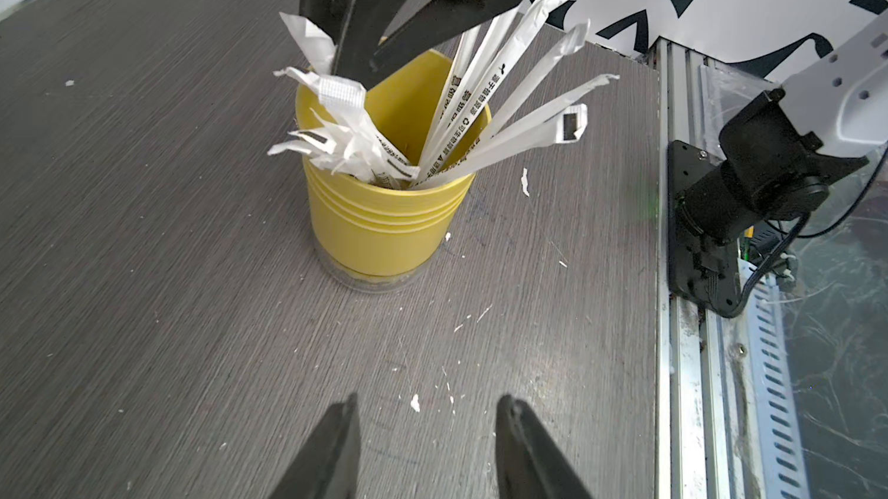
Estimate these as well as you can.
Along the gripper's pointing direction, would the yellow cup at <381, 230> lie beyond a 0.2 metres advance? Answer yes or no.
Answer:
no
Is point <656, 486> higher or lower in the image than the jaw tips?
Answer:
lower
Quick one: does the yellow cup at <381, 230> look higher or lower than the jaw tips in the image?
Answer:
higher
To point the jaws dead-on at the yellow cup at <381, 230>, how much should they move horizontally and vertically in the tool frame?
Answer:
24 millimetres to the left, 33 millimetres down
